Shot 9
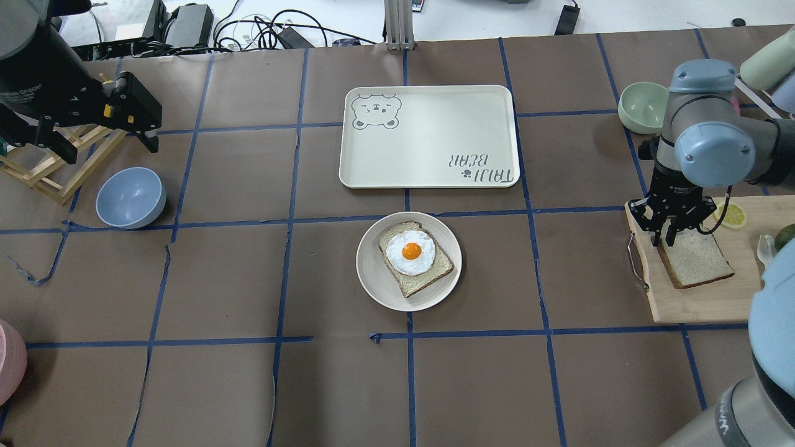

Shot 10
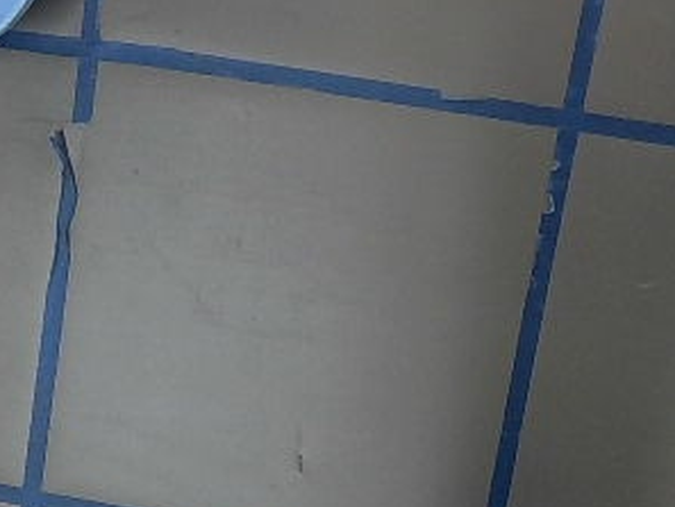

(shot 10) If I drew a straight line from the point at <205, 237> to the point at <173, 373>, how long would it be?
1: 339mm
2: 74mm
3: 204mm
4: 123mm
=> 2: 74mm
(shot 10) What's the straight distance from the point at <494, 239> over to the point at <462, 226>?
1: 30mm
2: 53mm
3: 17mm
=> 3: 17mm
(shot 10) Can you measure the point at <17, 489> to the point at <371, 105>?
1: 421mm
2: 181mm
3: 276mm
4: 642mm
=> 3: 276mm
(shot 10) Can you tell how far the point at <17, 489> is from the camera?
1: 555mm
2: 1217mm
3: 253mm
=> 1: 555mm
